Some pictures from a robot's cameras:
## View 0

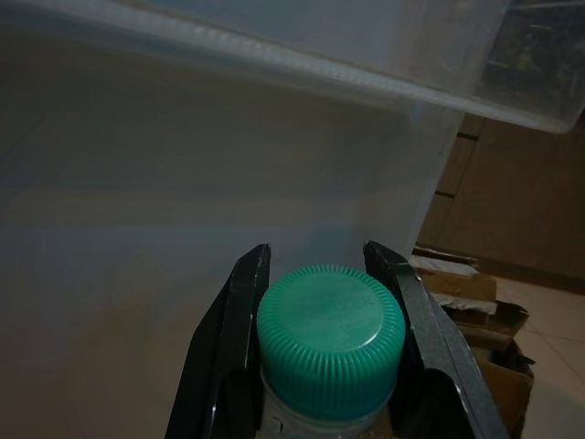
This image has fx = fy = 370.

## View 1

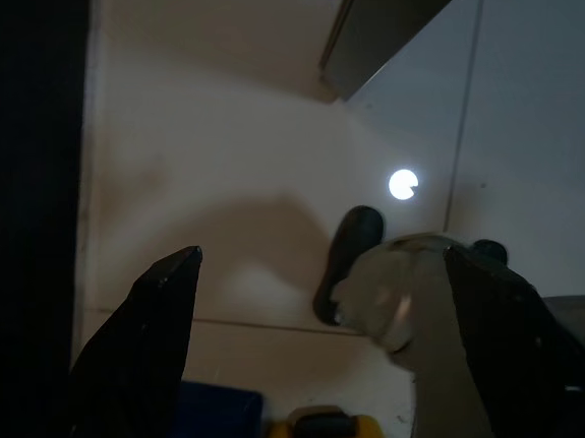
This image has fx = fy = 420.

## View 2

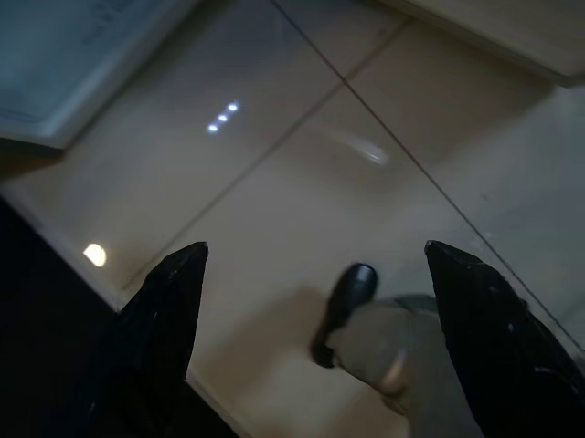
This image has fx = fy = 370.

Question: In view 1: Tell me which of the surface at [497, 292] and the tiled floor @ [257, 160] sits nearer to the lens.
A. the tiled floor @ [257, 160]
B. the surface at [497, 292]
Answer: B.

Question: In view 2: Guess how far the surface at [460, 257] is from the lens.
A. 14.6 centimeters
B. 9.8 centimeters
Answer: B.

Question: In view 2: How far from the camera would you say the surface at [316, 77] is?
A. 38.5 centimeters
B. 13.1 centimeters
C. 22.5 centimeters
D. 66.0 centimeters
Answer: D.

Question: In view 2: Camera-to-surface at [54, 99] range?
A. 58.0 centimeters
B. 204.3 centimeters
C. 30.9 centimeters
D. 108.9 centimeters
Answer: A.

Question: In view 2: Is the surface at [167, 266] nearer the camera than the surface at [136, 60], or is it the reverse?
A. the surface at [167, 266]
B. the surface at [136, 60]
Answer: A.

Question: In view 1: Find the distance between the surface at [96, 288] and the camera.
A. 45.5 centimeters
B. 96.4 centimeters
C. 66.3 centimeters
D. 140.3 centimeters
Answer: C.

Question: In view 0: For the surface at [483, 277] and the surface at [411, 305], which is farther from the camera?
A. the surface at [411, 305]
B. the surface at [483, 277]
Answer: B.

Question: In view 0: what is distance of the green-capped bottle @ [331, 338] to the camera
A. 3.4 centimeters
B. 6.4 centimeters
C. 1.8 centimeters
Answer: B.

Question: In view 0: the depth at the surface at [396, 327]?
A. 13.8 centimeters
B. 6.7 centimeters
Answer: B.

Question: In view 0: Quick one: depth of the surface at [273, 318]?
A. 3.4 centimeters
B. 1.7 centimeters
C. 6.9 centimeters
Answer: C.

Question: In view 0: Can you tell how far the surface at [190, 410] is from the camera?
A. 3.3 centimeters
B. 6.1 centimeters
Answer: B.

